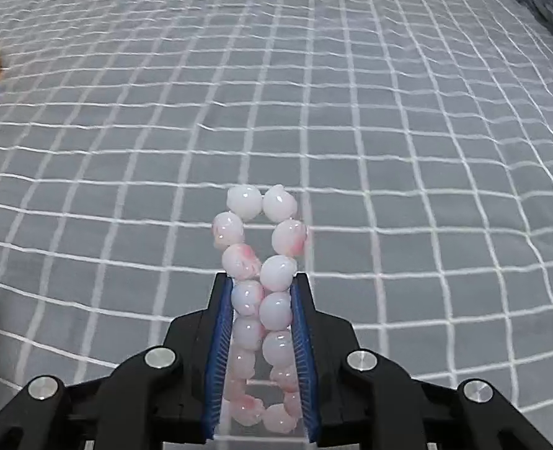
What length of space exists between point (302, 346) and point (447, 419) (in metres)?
0.040

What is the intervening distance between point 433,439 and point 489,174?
306 mm

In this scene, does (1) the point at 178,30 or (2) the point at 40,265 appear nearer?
(2) the point at 40,265

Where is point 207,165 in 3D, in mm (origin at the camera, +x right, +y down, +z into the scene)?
(-58, -50, 314)

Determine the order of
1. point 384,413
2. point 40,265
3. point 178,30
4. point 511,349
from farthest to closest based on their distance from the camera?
point 178,30 → point 40,265 → point 511,349 → point 384,413

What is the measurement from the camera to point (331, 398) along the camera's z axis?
0.073 m

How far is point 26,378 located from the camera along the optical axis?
0.209 m

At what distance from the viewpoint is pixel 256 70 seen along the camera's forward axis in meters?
0.404

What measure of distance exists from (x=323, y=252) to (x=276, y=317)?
6.19 inches

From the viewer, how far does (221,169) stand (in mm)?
312

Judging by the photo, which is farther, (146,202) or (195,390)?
(146,202)

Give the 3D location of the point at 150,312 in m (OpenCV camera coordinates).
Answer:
(-0.084, 0.060, 0.245)

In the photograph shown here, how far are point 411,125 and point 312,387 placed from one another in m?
0.329

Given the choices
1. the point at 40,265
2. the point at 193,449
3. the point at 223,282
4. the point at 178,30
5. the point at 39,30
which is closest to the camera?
the point at 223,282

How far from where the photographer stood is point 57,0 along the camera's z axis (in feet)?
1.902

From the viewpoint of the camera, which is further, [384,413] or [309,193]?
[309,193]

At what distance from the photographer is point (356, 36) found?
18.13 inches

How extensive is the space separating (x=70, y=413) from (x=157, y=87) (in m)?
0.384

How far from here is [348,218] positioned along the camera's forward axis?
28.8 cm

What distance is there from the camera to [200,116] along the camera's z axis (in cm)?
35.3

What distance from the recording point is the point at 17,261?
25.9cm

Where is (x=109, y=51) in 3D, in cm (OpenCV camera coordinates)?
(-22.5, -23.0, 43.9)

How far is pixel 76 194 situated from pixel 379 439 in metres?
0.311
